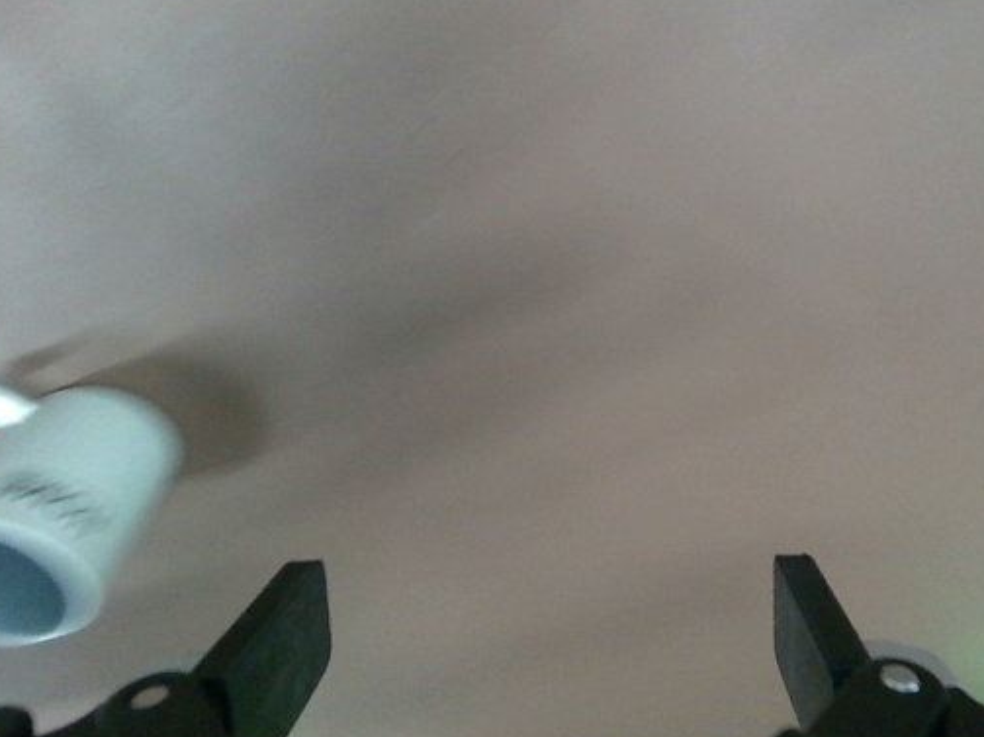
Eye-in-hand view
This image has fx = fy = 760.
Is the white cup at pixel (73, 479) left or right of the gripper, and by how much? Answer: 24.5 cm to the left, approximately.
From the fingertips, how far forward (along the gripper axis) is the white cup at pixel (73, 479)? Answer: Roughly 19.7 cm ahead of the tips.
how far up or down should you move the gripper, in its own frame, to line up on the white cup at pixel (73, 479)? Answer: It's 5.4 cm down.
